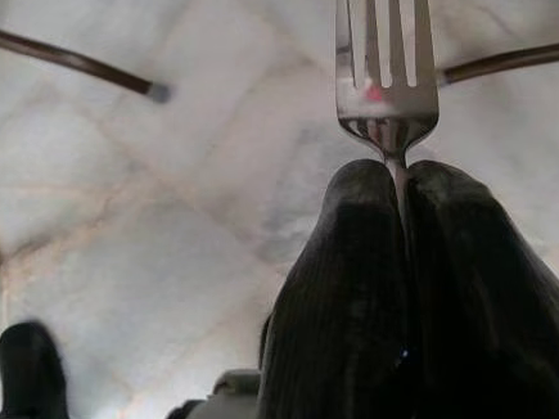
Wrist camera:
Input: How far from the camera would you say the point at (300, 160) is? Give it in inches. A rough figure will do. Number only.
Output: 27
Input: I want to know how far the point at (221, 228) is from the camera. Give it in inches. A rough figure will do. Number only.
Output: 27
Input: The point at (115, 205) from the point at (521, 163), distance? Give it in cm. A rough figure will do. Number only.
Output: 53
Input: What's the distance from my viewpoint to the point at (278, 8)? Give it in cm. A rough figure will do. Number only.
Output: 70
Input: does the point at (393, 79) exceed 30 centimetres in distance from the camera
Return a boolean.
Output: False
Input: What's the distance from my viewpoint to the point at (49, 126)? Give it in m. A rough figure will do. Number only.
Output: 0.73
